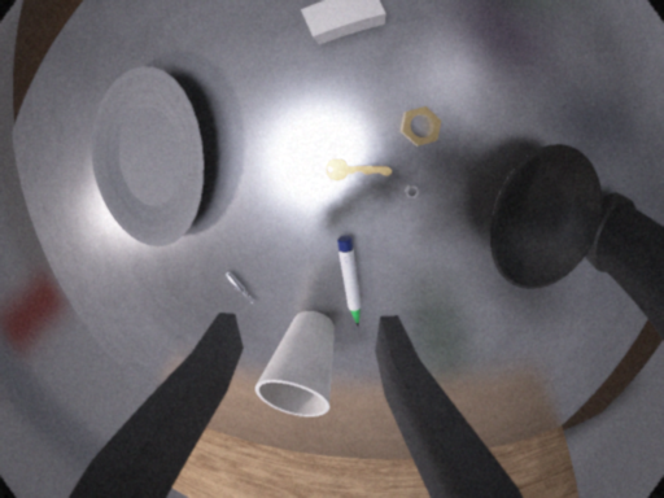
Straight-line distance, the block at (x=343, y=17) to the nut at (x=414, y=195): 14.2 cm.
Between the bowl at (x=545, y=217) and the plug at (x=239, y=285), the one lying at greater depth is the plug.
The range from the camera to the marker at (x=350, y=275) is 21.7 cm.
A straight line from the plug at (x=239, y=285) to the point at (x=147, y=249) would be 14.9 cm long.
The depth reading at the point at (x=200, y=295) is 28.5 cm.
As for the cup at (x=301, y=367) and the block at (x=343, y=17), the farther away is the cup.
